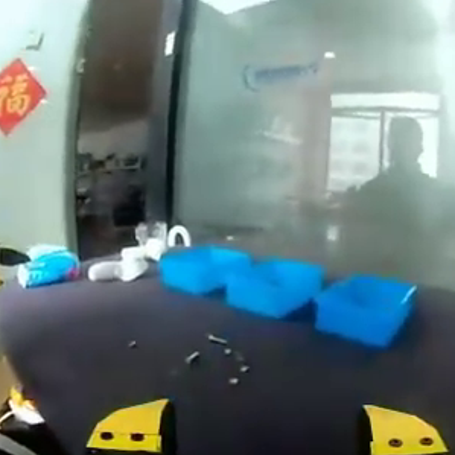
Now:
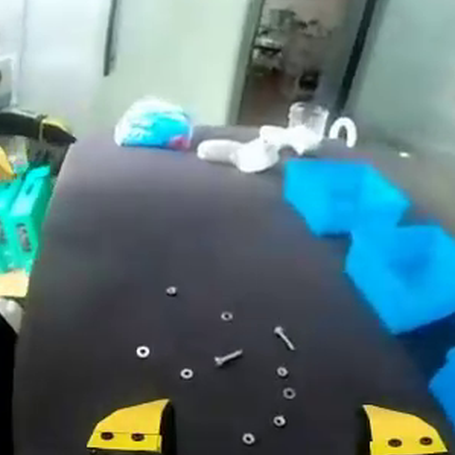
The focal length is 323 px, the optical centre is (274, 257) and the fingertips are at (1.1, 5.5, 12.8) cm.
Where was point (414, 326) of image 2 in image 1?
[289, 309]
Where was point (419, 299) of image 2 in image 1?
[289, 291]
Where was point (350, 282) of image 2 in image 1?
[234, 308]
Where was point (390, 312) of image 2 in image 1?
[270, 308]
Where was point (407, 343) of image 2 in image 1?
[290, 319]
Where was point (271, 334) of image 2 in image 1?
[208, 341]
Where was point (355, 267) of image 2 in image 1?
[234, 297]
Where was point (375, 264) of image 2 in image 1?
[249, 287]
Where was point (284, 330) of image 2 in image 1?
[214, 335]
